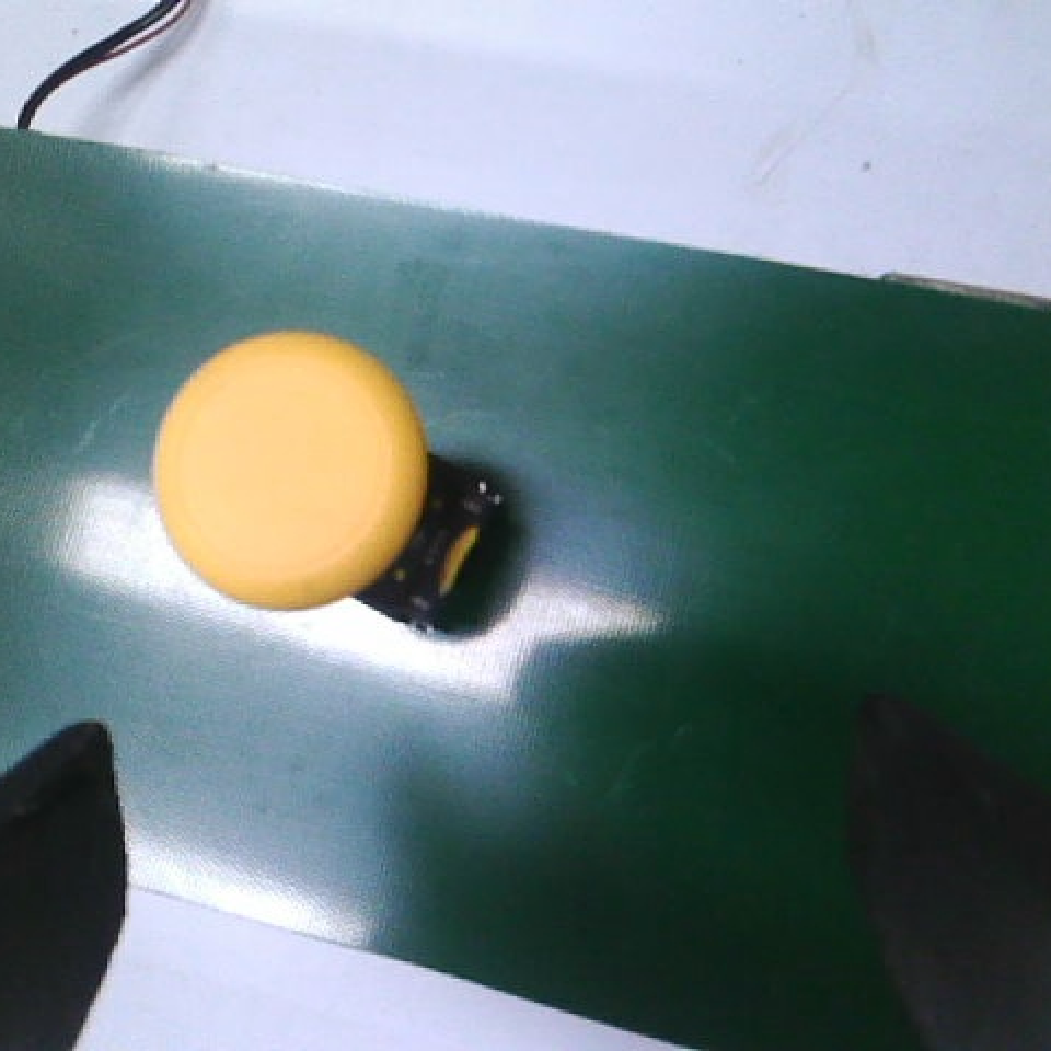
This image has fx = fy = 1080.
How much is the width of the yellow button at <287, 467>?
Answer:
Approx. 3.7 cm.
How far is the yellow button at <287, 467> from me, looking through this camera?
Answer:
Approx. 14.2 cm.
